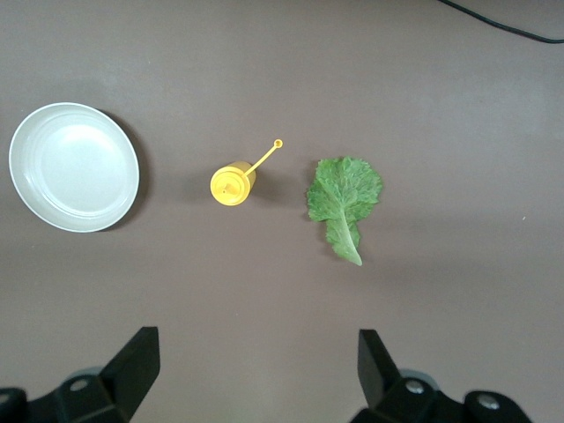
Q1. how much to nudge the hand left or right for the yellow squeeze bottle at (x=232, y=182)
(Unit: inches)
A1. Around 1.9 inches to the left.

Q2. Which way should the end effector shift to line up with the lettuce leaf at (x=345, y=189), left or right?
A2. Right, I think.

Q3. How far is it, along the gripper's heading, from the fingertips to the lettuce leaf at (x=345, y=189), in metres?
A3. 0.378 metres ahead.

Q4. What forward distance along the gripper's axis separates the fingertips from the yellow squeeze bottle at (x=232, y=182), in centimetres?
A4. Something like 24.4 centimetres.

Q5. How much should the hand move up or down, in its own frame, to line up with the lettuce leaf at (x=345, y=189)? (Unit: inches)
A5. The gripper should go 2.1 inches up.

